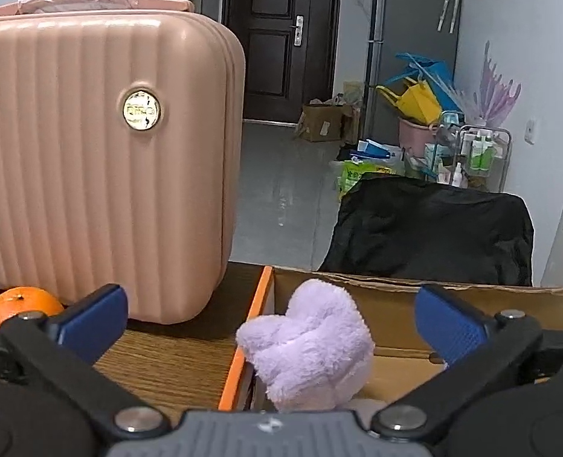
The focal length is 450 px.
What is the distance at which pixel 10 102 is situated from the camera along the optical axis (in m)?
0.268

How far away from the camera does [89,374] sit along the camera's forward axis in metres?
0.073

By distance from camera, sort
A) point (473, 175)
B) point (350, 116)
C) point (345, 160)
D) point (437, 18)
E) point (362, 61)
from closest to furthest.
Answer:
point (473, 175), point (437, 18), point (345, 160), point (350, 116), point (362, 61)

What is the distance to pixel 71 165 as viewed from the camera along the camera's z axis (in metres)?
0.284

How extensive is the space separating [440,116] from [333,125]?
1.905 meters

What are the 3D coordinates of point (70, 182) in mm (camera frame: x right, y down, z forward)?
(-147, -29, 289)

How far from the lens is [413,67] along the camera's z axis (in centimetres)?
233.4

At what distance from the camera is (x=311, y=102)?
169.79 inches

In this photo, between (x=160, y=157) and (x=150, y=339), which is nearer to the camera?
(x=160, y=157)

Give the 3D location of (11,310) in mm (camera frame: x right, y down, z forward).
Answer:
(-182, 61, 266)

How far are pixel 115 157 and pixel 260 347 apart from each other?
16.8cm

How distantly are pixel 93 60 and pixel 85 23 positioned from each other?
2.6 cm

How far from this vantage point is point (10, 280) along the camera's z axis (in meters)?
0.332

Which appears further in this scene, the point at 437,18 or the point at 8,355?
the point at 437,18

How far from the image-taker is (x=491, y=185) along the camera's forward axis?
185.6cm

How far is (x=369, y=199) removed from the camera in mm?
1097

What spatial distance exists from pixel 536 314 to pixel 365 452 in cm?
32.0

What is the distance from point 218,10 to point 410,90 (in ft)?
8.652

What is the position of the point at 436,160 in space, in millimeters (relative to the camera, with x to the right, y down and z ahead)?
(768, -325, 2129)

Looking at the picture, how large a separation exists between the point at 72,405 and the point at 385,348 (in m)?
0.302

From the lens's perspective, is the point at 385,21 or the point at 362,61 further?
the point at 362,61

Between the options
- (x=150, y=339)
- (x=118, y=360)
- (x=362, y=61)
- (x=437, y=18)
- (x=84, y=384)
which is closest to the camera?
(x=84, y=384)

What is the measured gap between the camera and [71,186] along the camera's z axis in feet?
0.953
